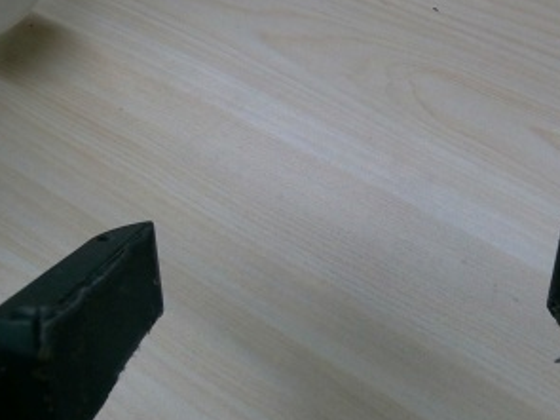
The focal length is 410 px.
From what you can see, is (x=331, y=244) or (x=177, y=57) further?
(x=177, y=57)

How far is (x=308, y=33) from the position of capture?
0.239 m

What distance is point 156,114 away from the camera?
22.8 cm

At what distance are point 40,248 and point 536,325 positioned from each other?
229mm

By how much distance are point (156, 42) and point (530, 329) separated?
0.246m

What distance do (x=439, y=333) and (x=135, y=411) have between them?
5.15 inches

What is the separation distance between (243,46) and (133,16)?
73 mm

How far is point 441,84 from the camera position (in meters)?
0.217

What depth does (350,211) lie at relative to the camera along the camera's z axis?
196 millimetres

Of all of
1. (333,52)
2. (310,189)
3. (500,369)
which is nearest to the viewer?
(500,369)

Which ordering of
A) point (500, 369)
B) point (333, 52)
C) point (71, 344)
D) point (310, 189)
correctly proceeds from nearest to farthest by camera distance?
point (71, 344), point (500, 369), point (310, 189), point (333, 52)

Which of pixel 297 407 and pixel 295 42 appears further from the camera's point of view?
pixel 295 42

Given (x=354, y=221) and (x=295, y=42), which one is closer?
(x=354, y=221)

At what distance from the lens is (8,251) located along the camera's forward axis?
0.208m

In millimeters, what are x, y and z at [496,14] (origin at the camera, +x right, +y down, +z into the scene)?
(128, -115, 231)

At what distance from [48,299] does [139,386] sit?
131 mm

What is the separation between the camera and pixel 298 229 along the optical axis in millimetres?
196

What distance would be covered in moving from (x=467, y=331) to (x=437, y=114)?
0.361 ft

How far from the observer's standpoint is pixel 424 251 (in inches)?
7.28

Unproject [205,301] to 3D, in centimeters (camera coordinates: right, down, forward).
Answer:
(-3.2, 4.1, 18.8)

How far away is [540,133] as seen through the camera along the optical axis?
0.200 m

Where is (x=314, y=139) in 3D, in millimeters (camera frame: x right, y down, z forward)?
(18, -36, 212)

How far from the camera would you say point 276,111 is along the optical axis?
0.221 metres
